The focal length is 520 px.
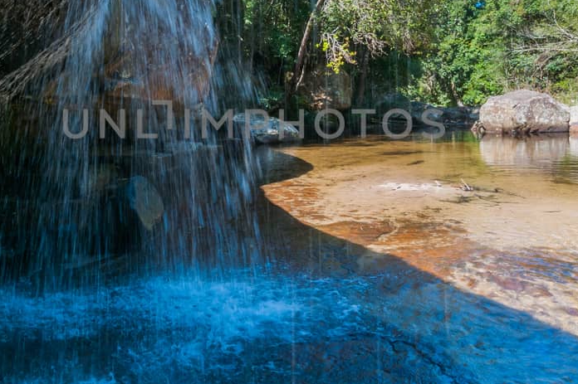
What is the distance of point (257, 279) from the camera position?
14.8 ft

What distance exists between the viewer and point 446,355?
3237 millimetres

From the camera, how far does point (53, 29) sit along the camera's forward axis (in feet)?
12.0

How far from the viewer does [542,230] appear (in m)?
5.92

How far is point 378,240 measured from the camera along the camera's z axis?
5.54 metres

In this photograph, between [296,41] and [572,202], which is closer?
[572,202]

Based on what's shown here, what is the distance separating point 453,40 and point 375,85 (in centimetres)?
752

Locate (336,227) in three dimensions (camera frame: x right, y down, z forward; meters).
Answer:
(0.51, 0.35, 6.07)

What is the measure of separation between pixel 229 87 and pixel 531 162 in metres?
9.30

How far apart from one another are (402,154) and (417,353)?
10.2m

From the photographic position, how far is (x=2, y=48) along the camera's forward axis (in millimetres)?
3373

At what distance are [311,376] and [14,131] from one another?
400cm

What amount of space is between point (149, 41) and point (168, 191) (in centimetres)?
242

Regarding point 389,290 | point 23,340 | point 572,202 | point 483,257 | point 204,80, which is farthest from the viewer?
point 204,80

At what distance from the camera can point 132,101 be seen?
7.17m

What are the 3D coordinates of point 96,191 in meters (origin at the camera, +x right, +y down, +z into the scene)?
(-2.28, -0.05, 5.97)

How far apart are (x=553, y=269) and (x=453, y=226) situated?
4.93ft

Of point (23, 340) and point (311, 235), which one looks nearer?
point (23, 340)

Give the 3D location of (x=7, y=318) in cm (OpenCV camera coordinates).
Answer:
(-199, 86, 366)

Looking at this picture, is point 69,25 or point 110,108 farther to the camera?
point 110,108

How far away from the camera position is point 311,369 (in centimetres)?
308

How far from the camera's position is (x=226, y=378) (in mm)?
2989

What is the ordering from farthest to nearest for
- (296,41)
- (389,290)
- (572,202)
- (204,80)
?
(296,41) > (204,80) > (572,202) > (389,290)
